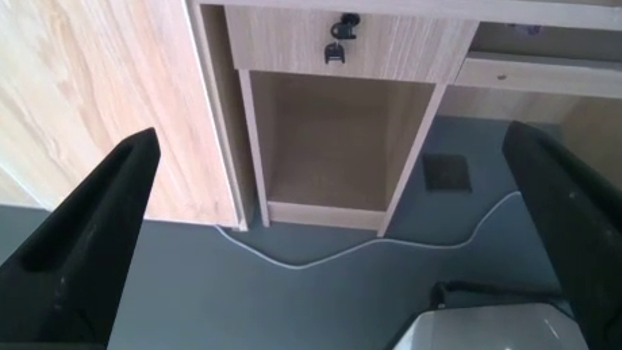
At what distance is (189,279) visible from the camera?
1.032 meters

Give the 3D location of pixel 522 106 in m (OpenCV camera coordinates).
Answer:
(0.568, -0.187, 1.243)

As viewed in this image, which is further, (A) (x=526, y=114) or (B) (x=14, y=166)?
(A) (x=526, y=114)

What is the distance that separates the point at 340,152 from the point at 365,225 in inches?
7.16

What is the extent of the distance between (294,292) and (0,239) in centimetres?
72.1

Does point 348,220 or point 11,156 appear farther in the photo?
point 348,220

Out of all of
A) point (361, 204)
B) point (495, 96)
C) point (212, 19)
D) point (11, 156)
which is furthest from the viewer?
point (495, 96)

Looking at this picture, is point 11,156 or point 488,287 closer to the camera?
point 11,156

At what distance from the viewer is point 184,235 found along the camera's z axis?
108.8cm

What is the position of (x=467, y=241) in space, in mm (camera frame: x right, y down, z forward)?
(373, 159, 1115)

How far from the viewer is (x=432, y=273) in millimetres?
1070

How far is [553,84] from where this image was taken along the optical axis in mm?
605

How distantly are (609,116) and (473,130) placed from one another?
1.033ft

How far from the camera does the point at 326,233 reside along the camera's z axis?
1107mm

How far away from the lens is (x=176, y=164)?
31.43 inches

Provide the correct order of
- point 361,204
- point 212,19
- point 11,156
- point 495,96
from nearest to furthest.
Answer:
point 212,19, point 11,156, point 361,204, point 495,96

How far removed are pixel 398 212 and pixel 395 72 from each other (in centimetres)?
60.5

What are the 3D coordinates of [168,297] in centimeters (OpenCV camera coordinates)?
(-32.3, 27.7, 100.6)

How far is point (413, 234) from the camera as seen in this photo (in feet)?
3.661

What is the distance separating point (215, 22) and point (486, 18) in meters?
0.322

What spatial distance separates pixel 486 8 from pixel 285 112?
0.687 m

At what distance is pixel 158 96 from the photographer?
64.2 centimetres

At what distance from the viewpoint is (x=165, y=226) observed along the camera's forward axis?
1097 mm
